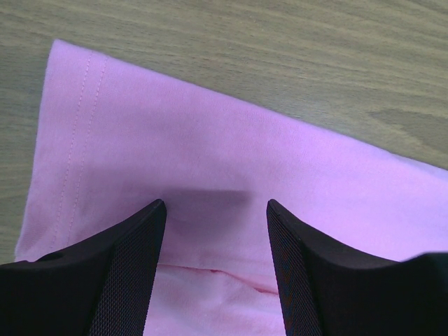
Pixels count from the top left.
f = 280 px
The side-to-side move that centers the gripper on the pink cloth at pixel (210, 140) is 0.2 cm left.
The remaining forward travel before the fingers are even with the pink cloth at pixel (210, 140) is 3.1 cm.
